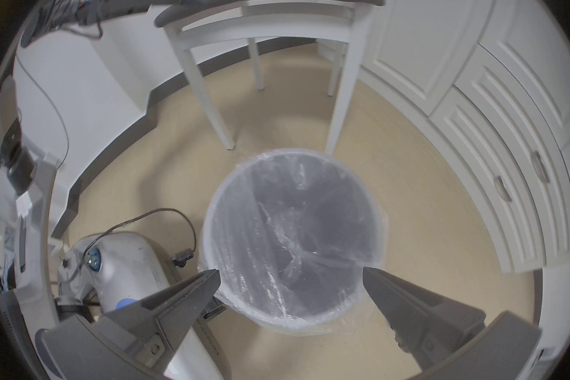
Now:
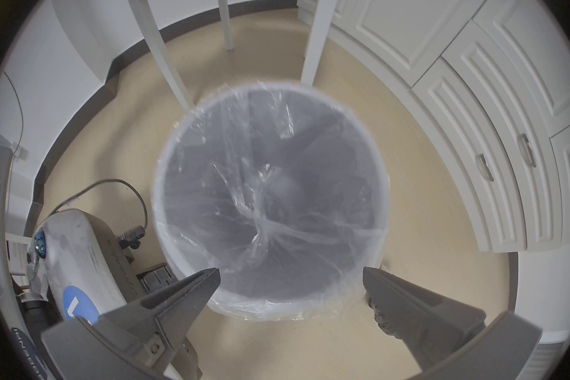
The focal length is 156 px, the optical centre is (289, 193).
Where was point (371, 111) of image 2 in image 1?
[392, 144]
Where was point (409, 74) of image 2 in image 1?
[425, 104]
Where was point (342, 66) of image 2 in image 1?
[363, 100]
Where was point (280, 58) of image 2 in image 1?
[307, 97]
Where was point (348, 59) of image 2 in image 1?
[368, 92]
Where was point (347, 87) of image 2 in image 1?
[369, 122]
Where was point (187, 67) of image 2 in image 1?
[224, 105]
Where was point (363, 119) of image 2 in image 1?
[386, 153]
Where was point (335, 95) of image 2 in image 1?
[359, 131]
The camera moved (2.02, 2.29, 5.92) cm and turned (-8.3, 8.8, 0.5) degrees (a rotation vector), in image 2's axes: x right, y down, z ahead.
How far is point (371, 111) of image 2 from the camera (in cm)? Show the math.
Same point in image 1: (392, 144)
Lens distortion: too large to triangulate
Estimated depth ≈ 47.9 cm
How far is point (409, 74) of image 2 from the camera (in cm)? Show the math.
Same point in image 1: (425, 104)
Lens distortion: too large to triangulate
Estimated depth ≈ 40.5 cm
